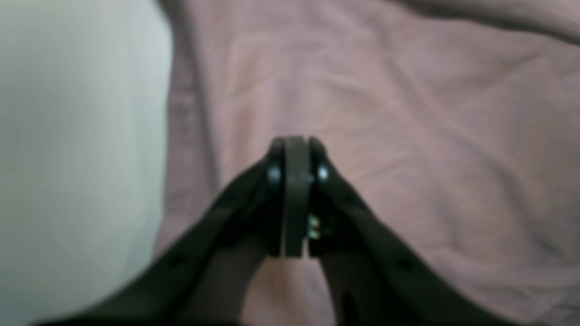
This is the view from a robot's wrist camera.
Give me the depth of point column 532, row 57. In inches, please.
8.2
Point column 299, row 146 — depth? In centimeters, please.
10.8
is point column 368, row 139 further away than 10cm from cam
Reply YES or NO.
YES
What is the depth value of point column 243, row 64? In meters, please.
0.171
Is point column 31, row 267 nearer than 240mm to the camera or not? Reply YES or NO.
YES
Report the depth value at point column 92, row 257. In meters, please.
0.163
